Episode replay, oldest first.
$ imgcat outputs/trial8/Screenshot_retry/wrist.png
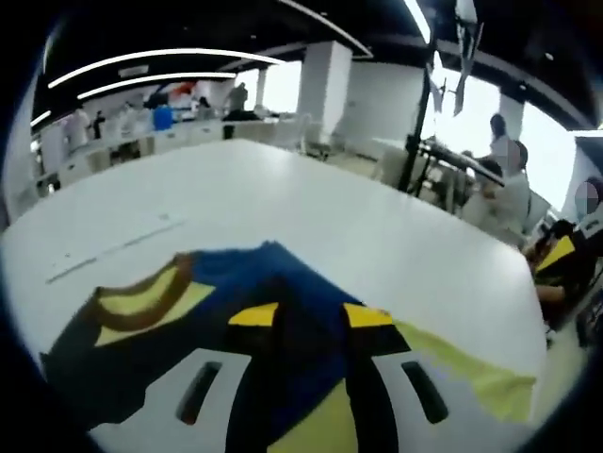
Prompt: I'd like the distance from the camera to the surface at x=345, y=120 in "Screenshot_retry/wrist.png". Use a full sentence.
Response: Relative to the camera, the surface at x=345, y=120 in "Screenshot_retry/wrist.png" sits at a depth of 4.229 m.

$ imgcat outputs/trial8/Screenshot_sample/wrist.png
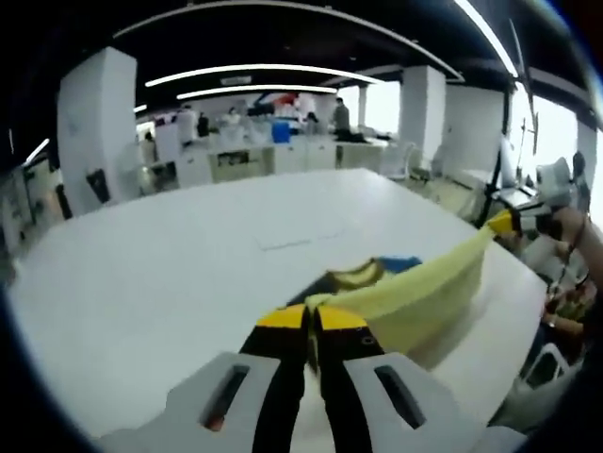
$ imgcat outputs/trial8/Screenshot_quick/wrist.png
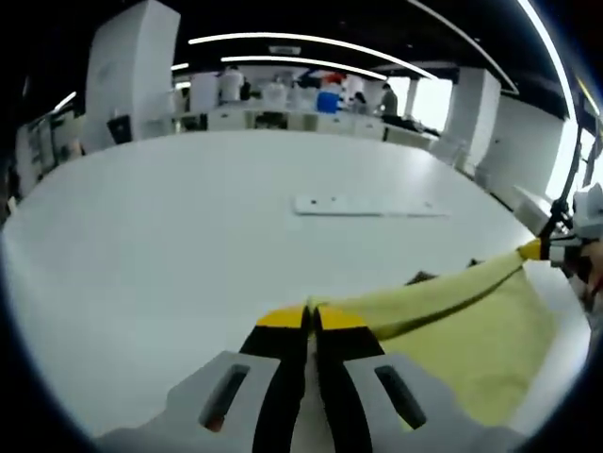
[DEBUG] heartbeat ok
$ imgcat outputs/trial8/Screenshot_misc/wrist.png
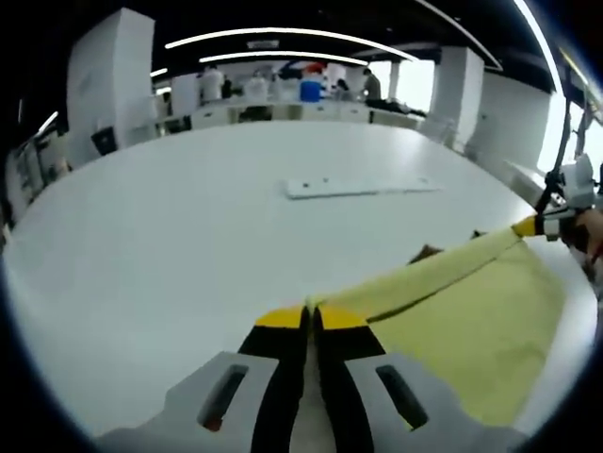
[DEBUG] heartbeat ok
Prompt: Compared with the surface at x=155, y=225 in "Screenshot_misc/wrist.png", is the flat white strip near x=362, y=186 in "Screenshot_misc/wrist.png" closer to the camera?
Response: no

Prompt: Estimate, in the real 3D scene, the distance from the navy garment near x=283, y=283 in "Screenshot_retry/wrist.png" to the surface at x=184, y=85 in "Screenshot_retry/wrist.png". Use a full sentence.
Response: The direct distance between the navy garment near x=283, y=283 in "Screenshot_retry/wrist.png" and the surface at x=184, y=85 in "Screenshot_retry/wrist.png" works out to 6.679 m.

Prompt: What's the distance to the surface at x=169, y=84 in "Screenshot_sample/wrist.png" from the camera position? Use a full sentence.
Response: Seen from the camera, the surface at x=169, y=84 in "Screenshot_sample/wrist.png" lies at a depth of 3.661 m.

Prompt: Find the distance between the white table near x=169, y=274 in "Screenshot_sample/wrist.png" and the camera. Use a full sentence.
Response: The z-distance from the camera to the white table near x=169, y=274 in "Screenshot_sample/wrist.png" is 0.369 m.

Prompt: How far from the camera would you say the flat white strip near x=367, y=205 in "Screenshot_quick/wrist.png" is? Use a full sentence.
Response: The flat white strip near x=367, y=205 in "Screenshot_quick/wrist.png" sits 0.298 m from the camera.

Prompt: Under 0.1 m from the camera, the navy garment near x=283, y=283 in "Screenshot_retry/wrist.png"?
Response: no

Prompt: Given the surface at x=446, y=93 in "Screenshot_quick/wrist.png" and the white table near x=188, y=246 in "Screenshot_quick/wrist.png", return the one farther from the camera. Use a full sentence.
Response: Comparing the surface at x=446, y=93 in "Screenshot_quick/wrist.png" with the white table near x=188, y=246 in "Screenshot_quick/wrist.png", the object at greater depth is the surface at x=446, y=93 in "Screenshot_quick/wrist.png".

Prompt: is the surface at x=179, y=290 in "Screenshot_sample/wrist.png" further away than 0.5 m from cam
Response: no

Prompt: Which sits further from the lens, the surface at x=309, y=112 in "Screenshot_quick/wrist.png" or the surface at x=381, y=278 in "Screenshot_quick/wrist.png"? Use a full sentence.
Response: Of the surface at x=381, y=278 in "Screenshot_quick/wrist.png" and the surface at x=309, y=112 in "Screenshot_quick/wrist.png", the more distant from the viewpoint is the surface at x=309, y=112 in "Screenshot_quick/wrist.png".

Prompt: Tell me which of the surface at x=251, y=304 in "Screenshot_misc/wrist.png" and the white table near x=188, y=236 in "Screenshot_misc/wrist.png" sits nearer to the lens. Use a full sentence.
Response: Comparing the surface at x=251, y=304 in "Screenshot_misc/wrist.png" and the white table near x=188, y=236 in "Screenshot_misc/wrist.png", the smaller distance from the camera belongs to the surface at x=251, y=304 in "Screenshot_misc/wrist.png".

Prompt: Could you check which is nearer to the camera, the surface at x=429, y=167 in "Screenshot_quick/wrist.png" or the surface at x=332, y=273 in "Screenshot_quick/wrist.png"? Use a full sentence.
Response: From the camera's viewpoint, the closer of the surface at x=429, y=167 in "Screenshot_quick/wrist.png" and the surface at x=332, y=273 in "Screenshot_quick/wrist.png" is the surface at x=332, y=273 in "Screenshot_quick/wrist.png".

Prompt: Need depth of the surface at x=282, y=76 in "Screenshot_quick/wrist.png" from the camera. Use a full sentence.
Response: The scene depth at the surface at x=282, y=76 in "Screenshot_quick/wrist.png" is 5.121 m.

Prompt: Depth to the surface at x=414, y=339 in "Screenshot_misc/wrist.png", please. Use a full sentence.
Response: In camera coordinates, the surface at x=414, y=339 in "Screenshot_misc/wrist.png" has a depth of 0.103 m.

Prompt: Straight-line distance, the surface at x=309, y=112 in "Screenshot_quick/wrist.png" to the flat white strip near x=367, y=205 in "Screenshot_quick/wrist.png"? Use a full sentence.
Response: The direct distance between the surface at x=309, y=112 in "Screenshot_quick/wrist.png" and the flat white strip near x=367, y=205 in "Screenshot_quick/wrist.png" works out to 1.931 m.

